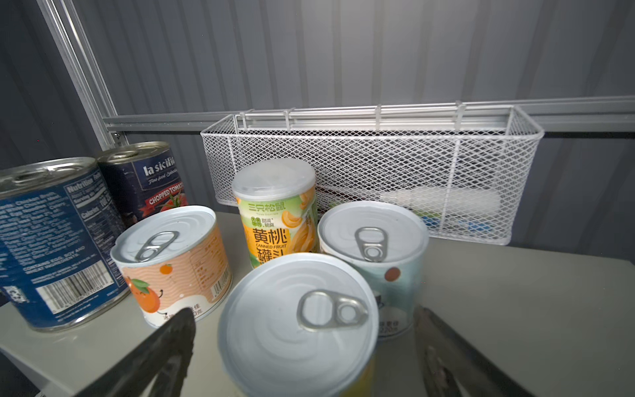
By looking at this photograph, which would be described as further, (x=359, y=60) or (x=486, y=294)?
(x=359, y=60)

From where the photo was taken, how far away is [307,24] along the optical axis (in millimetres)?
323

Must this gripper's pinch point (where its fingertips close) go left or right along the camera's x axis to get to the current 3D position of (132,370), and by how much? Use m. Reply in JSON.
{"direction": "left", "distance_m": 0.048}

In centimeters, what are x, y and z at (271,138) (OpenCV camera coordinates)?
(-4.2, -6.2, 27.0)

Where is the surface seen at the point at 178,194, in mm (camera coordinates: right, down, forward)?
(-147, 1, 257)

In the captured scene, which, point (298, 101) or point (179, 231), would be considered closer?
point (179, 231)

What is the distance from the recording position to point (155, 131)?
0.526 metres

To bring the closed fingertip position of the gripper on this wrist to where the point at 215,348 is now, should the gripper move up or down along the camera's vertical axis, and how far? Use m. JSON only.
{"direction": "down", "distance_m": 0.052}

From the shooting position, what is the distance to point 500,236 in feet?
0.755

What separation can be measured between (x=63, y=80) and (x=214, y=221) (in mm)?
626

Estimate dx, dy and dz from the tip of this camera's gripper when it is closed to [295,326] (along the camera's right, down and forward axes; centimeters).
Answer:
(-0.4, 0.6, 0.7)

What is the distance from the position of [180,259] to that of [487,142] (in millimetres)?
264

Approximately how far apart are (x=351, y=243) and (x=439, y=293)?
0.312 ft

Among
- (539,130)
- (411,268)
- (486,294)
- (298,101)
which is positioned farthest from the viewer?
(298,101)

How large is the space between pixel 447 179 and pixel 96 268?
0.321 meters

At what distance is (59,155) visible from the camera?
50.6 centimetres

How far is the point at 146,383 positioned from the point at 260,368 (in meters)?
0.038

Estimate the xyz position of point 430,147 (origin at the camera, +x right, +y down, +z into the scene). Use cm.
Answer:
(12.0, -4.1, 21.5)

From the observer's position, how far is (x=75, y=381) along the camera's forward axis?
147mm

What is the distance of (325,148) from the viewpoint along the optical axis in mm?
252

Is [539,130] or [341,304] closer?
[341,304]

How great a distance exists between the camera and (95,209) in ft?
0.588

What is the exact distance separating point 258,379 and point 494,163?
0.239 m

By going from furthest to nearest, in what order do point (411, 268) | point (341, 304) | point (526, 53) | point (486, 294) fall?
point (526, 53) > point (486, 294) > point (411, 268) > point (341, 304)

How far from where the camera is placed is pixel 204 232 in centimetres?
17.3

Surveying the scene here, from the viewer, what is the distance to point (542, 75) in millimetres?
254

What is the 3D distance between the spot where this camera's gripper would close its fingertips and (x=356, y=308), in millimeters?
28
